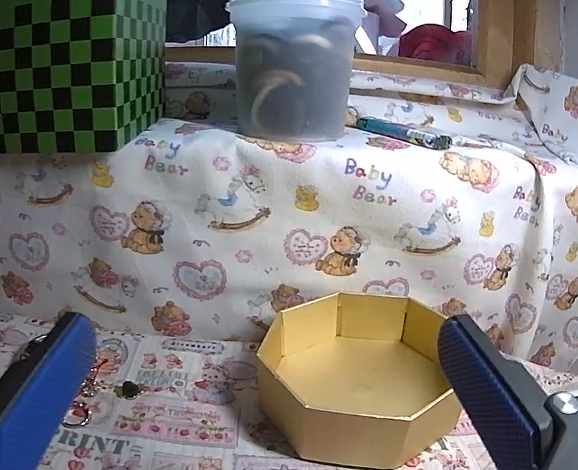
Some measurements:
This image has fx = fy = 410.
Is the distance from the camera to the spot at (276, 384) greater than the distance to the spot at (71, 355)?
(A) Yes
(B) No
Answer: (A) Yes
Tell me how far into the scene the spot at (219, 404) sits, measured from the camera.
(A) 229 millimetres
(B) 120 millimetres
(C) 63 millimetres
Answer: (A) 229 millimetres
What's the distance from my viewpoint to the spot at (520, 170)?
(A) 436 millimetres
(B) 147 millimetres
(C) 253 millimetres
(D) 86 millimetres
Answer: (C) 253 millimetres
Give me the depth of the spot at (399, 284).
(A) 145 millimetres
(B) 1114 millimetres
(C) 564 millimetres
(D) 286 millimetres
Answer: (D) 286 millimetres
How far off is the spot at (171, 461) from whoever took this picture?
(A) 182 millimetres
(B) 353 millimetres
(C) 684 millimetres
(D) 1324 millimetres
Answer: (A) 182 millimetres
